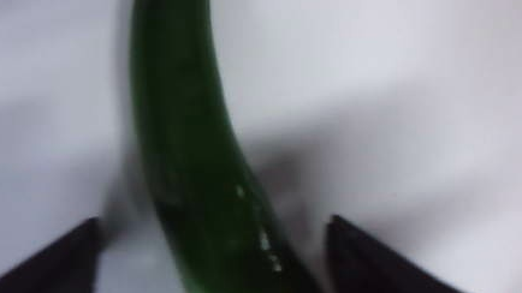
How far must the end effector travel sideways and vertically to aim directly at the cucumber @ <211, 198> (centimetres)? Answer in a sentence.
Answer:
Translate 0.0 cm to the left and 1.5 cm up.
